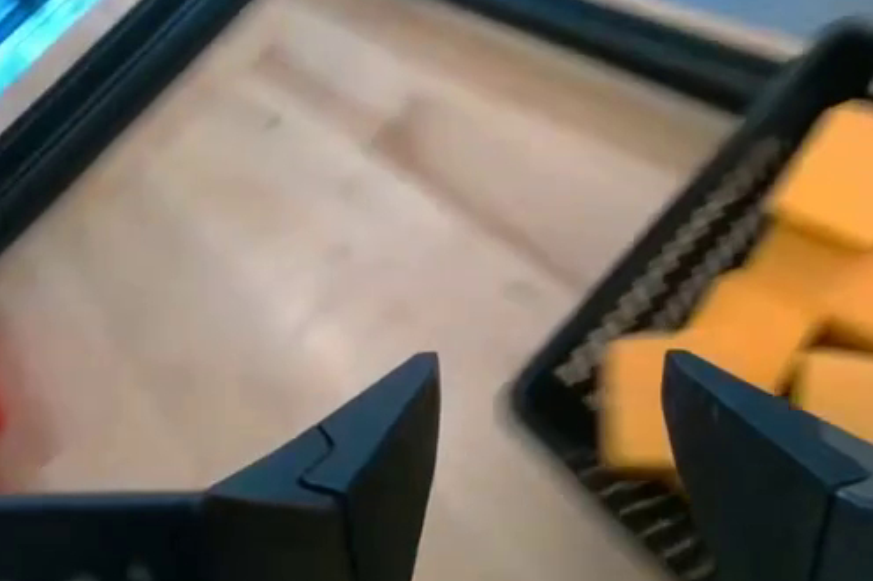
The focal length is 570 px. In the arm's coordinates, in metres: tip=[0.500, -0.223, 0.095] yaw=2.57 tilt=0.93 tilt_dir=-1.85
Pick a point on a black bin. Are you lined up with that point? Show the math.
Black bin: pixel (546, 393)
Spot straight below the gripper: (607, 430)
Offset right in the picture ≈ -0.016 m
Offset up in the picture ≈ 0.012 m
Picture right, in the arm's axes = (cos(yaw), sin(yaw)) = (cos(2.57), sin(2.57)) = (-0.841, 0.541)
Picture up, in the arm's axes = (-sin(yaw), cos(yaw)) = (-0.541, -0.841)
Move = offset right × picture right + offset up × picture up = -0.016 × (-0.841, 0.541) + 0.012 × (-0.541, -0.841) = (0.007, -0.019) m
Target = tip + move = (0.500, -0.223) + (0.007, -0.019) = (0.507, -0.242) m
Length of the move = √(0.007² + (-0.019)²) = 0.02025 m
Lined up (within 0.02 m)? 0.02025 ≥ 0.02, so no
